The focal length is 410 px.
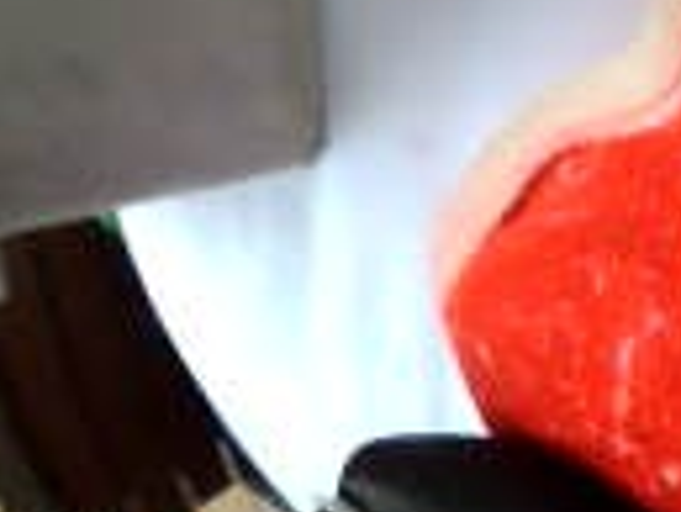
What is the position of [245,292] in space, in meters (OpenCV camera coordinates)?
(-0.038, 0.016, 0.166)

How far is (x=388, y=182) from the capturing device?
107 mm

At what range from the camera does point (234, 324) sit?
0.587ft

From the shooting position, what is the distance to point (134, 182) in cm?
9.8

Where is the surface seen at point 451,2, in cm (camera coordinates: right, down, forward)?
(2.5, -5.7, 7.9)

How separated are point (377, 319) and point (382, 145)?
54 millimetres

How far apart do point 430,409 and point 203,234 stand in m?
0.113

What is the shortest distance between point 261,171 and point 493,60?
0.228 feet

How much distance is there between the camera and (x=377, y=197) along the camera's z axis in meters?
0.111

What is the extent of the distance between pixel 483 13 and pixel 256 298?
0.422 ft

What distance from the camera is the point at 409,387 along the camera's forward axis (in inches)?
5.07

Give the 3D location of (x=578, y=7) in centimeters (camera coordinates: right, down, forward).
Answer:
(4.7, -4.7, 6.3)

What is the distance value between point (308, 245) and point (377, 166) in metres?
0.040

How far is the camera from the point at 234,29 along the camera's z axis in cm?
9.4

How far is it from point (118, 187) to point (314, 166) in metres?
0.057

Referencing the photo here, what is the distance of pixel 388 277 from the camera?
4.69 inches

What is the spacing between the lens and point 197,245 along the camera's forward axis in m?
0.176

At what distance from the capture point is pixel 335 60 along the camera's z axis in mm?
104
